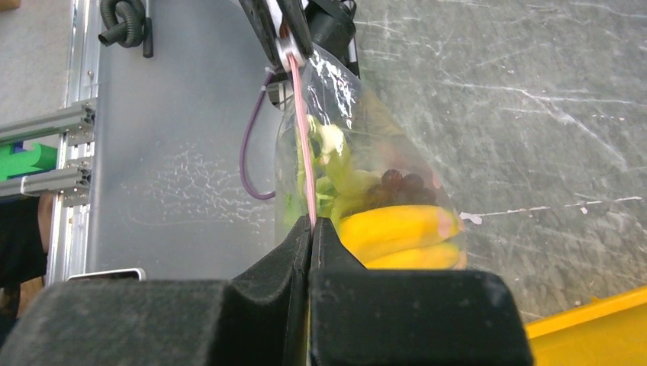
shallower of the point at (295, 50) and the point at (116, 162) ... The point at (295, 50).
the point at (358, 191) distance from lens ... 17.4 cm.
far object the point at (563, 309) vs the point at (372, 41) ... The point at (372, 41).
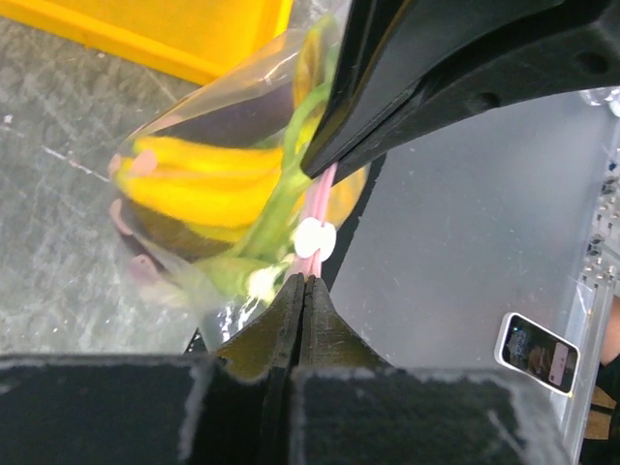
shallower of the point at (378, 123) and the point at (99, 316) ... The point at (378, 123).
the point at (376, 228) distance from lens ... 53.3 cm.
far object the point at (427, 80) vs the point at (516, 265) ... The point at (516, 265).
